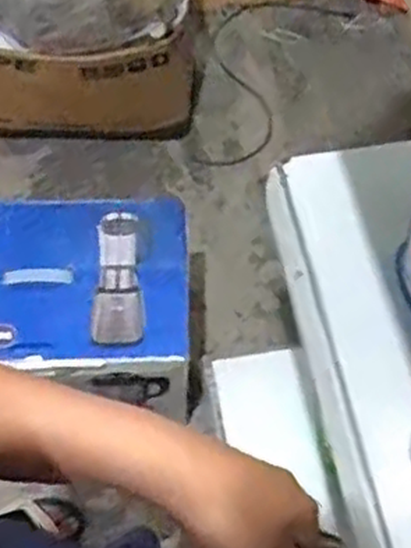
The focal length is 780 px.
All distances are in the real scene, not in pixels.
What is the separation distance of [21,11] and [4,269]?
0.479 m

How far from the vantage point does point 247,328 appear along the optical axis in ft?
4.512

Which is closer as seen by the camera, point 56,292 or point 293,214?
point 293,214

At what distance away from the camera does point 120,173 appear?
161.3 cm

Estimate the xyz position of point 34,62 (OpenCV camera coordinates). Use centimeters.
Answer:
(-30.2, -37.4, 134.9)

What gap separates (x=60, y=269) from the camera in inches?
42.80

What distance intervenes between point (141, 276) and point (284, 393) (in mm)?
316

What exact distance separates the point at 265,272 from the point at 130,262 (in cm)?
40.2

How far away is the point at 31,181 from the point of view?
1.594 meters

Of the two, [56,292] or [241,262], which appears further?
[241,262]

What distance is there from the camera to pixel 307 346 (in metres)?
0.756

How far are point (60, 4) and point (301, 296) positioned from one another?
694 mm

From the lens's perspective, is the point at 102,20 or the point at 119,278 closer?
the point at 119,278

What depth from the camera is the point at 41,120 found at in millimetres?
1473

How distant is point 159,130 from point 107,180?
0.160m

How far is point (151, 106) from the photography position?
4.825 feet

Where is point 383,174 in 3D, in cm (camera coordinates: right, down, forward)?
(17.5, -9.8, 78.2)

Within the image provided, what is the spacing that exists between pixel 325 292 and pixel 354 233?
6.4 centimetres

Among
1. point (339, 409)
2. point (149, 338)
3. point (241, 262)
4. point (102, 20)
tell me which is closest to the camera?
point (339, 409)

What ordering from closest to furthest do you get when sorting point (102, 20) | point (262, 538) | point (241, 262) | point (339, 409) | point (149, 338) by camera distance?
point (262, 538) < point (339, 409) < point (149, 338) < point (102, 20) < point (241, 262)

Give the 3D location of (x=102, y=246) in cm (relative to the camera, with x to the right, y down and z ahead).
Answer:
(-14.6, -3.9, 109.8)

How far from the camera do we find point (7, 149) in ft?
5.010

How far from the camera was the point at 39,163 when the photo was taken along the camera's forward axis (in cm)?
157.1
